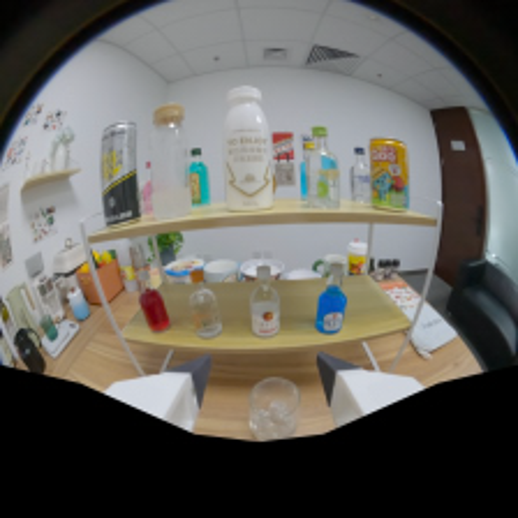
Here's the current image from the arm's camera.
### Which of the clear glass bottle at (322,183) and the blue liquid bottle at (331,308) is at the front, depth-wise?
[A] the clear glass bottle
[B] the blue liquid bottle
[A]

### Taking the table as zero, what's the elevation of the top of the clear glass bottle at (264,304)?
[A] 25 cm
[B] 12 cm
[A]

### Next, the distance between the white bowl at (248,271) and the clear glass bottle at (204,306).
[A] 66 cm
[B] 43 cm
[B]

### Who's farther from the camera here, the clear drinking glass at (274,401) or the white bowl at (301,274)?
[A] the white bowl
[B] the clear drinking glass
[A]

